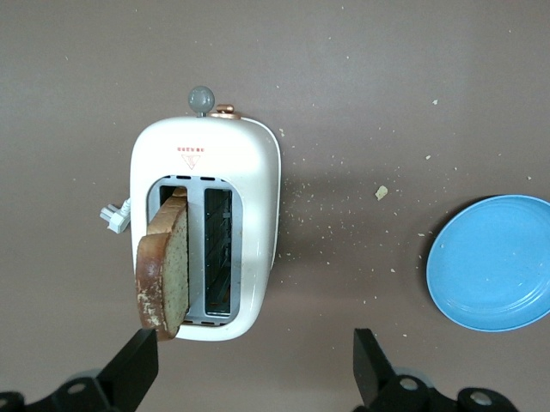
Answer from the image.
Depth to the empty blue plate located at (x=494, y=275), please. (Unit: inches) The empty blue plate located at (x=494, y=275) lies at roughly 18.3 in from the camera.
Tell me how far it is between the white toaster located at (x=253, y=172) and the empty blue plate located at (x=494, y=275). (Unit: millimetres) The direct distance between the white toaster located at (x=253, y=172) and the empty blue plate located at (x=494, y=275) works out to 389 mm.
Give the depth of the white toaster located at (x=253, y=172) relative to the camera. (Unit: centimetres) In camera coordinates, the white toaster located at (x=253, y=172) has a depth of 29.3 cm.
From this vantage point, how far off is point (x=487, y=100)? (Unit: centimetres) Point (x=487, y=100) sits 41.4 cm from the camera.
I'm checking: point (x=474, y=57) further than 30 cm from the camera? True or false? true
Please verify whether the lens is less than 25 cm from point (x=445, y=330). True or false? false
